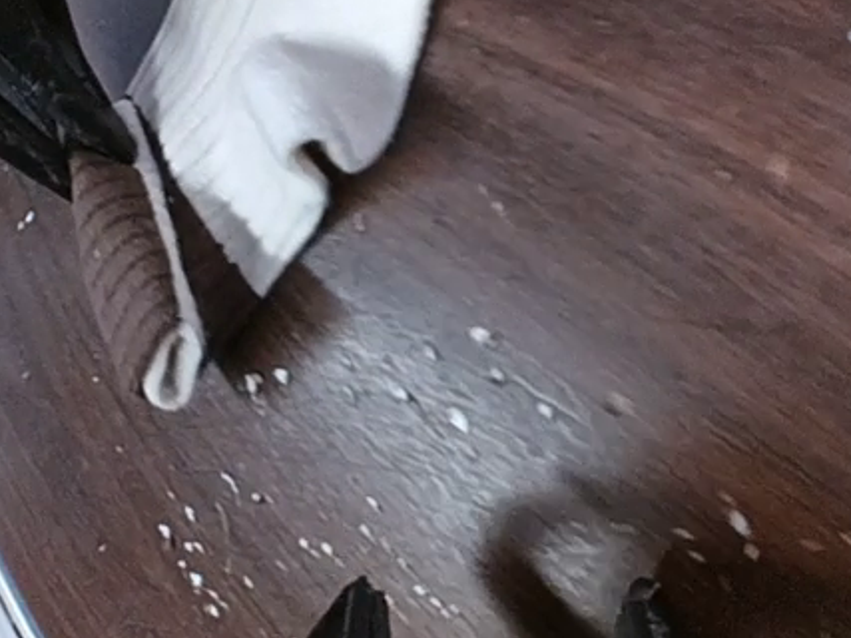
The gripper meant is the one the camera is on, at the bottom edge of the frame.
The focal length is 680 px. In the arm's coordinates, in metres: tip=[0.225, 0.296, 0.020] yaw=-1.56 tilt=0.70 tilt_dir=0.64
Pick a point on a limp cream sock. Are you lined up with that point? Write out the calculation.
Limp cream sock: pixel (285, 50)
Going straight down, the gripper lands at: (499, 612)
Offset right in the picture: about -0.048 m
Offset up in the picture: about 0.100 m
Picture right, in the arm's axes = (cos(yaw), sin(yaw)) = (cos(-1.56), sin(-1.56)) = (0.011, -1.000)
Picture up, in the arm's axes = (-sin(yaw), cos(yaw)) = (1.000, 0.011)
Move = offset right * picture right + offset up * picture up = -0.048 * (0.011, -1.000) + 0.100 * (1.000, 0.011) = (0.099, 0.049) m
Target = tip + move = (0.225, 0.296) + (0.099, 0.049) = (0.324, 0.345) m
Length of the move = sqrt(0.099^2 + 0.049^2) = 0.110 m
Lined up (within 0.02 m)? 0.110 >= 0.02, so no
